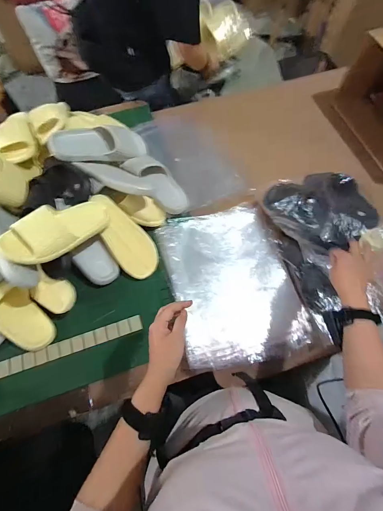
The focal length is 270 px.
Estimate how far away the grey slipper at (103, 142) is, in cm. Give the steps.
Edge pixels: (47, 144), (145, 144)
Physical size across the line of sight ≈ 29.1 cm
Size in pixels = 145 - 47 = 98 px
Depth = focal length · physical size / size in pixels = 270 · 29.1 / 98 = 80.2 cm
